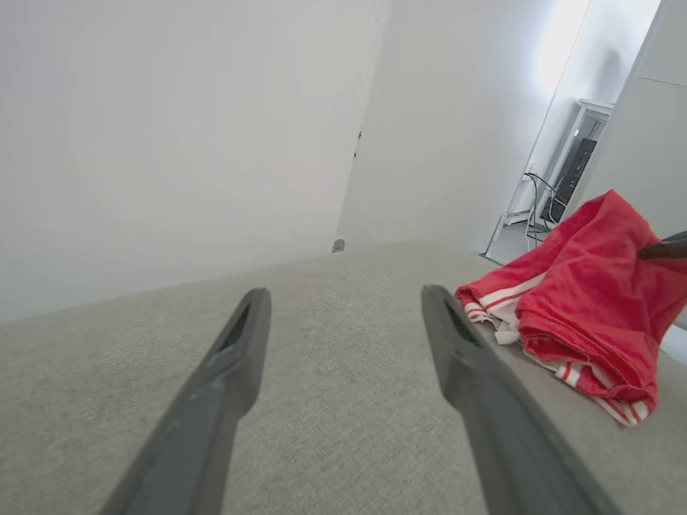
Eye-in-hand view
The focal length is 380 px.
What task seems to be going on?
Handling or folding cloth
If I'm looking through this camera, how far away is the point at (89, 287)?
Approximately 42.5 cm.
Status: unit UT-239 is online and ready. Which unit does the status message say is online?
UT-239
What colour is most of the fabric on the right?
Most of the fabric is red.
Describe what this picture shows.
A crumpled piece of cloth is held by a dark gripper tip at the right of a grey surface, with two blurry gripper fingers in the foreground and pale walls behind.
